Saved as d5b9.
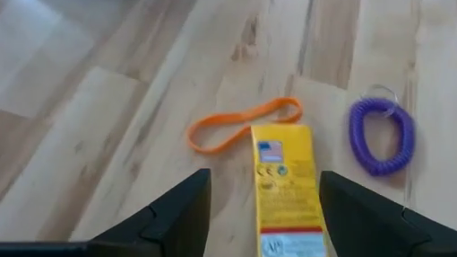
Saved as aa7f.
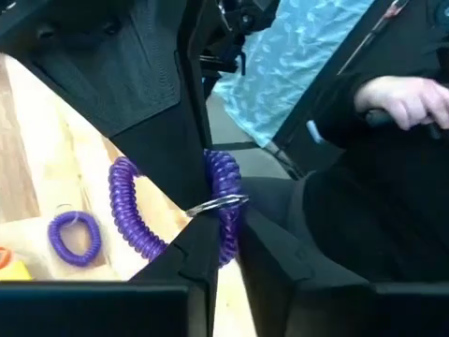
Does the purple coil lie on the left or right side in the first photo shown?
right
